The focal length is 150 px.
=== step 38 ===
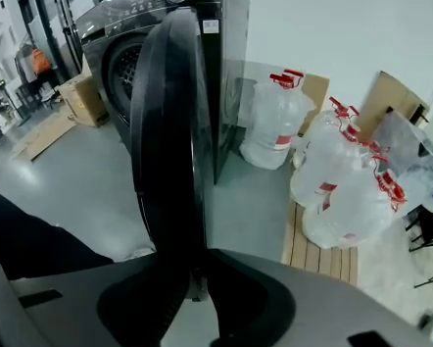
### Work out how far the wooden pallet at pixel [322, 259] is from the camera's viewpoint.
586 mm

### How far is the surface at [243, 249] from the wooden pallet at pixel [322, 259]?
423 mm

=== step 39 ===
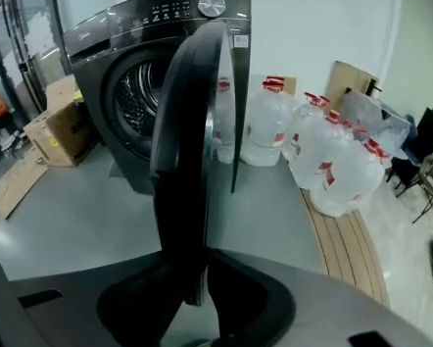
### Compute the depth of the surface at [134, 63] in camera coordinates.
326 mm

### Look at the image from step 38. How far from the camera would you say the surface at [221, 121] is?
482 mm

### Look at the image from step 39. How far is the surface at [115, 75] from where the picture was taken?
345 mm

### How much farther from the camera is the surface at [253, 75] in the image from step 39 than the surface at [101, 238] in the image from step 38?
399 mm

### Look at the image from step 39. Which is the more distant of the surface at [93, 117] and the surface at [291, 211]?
The surface at [291, 211]

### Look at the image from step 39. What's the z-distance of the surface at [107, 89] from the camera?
371 mm

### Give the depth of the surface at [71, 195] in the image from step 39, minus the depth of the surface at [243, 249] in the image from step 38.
156 mm

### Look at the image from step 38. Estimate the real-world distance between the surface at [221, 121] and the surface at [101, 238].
743 mm

